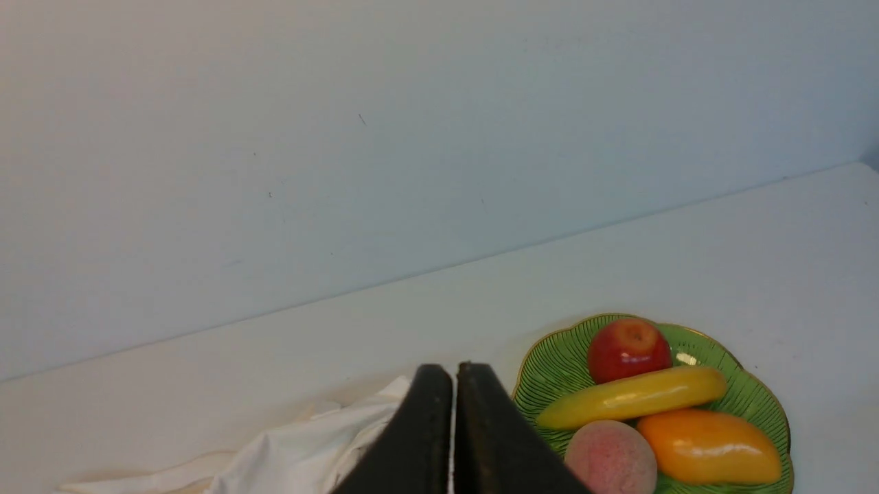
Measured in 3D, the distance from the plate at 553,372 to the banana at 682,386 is 12.7 cm.
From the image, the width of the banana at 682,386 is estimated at 3.3 cm.
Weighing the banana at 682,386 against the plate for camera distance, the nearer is the banana.
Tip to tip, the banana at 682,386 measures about 16.9 cm.
